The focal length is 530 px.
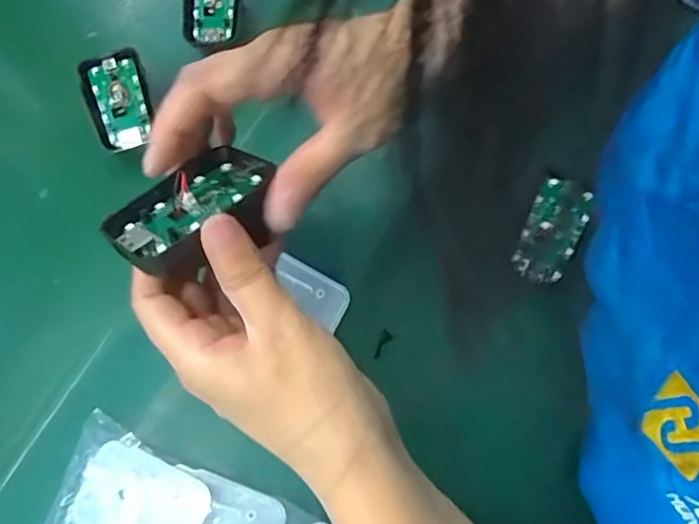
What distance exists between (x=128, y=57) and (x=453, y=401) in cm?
31.2

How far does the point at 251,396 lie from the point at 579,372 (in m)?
0.21

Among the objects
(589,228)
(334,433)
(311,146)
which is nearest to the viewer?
(334,433)

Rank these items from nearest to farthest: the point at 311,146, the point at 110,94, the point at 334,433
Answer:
the point at 334,433, the point at 311,146, the point at 110,94

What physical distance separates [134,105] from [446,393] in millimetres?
281

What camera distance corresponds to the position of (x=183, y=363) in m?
0.20

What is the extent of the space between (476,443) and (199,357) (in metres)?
0.18

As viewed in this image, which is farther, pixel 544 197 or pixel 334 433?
pixel 544 197

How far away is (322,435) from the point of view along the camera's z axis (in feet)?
0.65

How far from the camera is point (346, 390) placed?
0.20 m

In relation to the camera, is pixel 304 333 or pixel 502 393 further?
pixel 502 393

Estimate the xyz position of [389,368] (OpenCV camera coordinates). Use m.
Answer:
(0.023, 0.064, 0.321)

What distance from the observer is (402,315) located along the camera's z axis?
0.33 m

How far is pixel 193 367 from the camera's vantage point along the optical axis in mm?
202

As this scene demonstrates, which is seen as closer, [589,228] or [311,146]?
[311,146]

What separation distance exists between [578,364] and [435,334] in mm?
83

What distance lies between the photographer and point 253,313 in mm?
199

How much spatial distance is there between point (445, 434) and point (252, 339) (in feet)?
0.52

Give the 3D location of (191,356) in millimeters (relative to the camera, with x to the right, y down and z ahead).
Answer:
(-61, 36, 202)

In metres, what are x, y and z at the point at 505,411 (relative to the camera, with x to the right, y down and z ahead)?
(0.089, 0.086, 0.314)

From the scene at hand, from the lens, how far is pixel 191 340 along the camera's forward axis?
20.6 cm

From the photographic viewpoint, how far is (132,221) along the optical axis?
0.709ft

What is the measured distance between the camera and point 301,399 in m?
0.19
